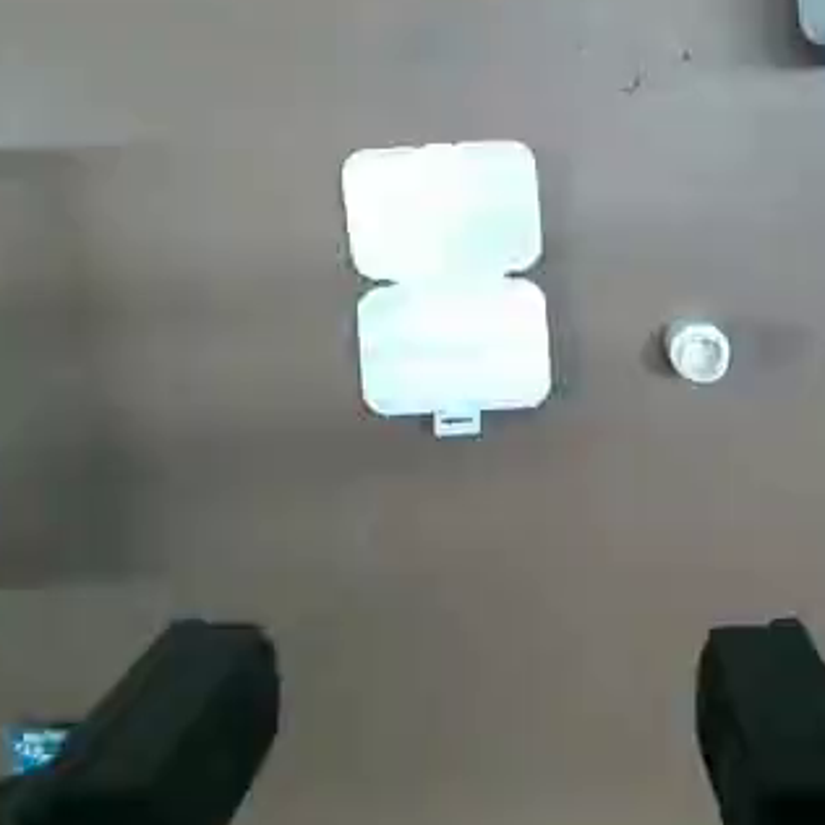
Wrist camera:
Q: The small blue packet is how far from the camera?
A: Close to 62 cm.
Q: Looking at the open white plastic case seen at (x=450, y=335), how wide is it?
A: Around 10 cm across.
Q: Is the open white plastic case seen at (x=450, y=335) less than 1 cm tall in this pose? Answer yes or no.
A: no
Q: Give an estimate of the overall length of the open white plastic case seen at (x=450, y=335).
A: Probably 16 cm.
